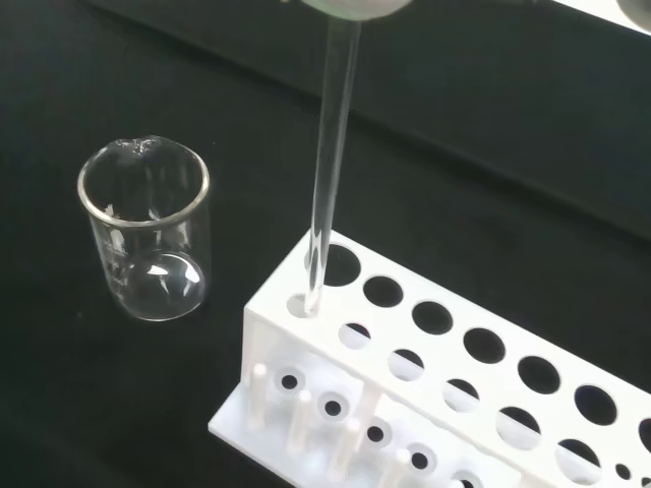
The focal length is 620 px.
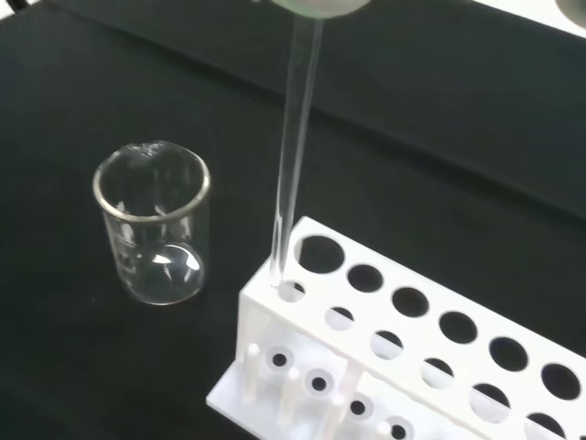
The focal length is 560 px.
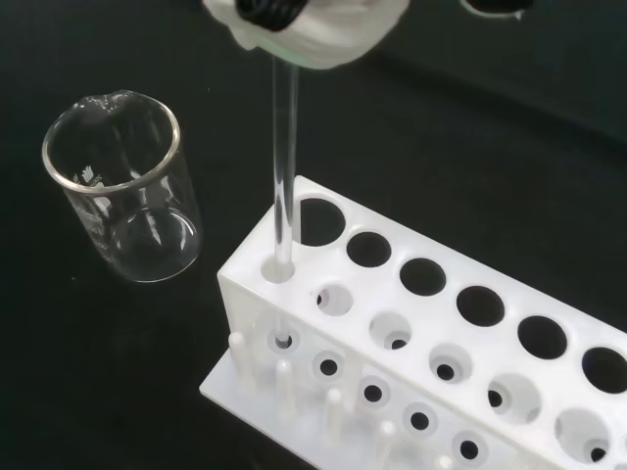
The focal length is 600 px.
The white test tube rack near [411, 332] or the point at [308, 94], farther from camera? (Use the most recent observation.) the point at [308, 94]
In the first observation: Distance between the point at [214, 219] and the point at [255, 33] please about 25.3 cm
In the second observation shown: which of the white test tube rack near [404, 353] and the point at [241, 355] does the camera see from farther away the point at [241, 355]
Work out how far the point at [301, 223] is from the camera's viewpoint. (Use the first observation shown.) about 46.9 cm
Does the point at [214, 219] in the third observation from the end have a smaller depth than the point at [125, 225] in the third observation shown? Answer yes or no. no
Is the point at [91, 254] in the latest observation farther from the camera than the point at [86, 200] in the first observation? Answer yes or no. yes
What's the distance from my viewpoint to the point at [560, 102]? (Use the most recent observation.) about 47.0 cm
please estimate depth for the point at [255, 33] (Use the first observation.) about 62.5 cm
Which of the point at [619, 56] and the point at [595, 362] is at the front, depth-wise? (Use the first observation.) the point at [595, 362]
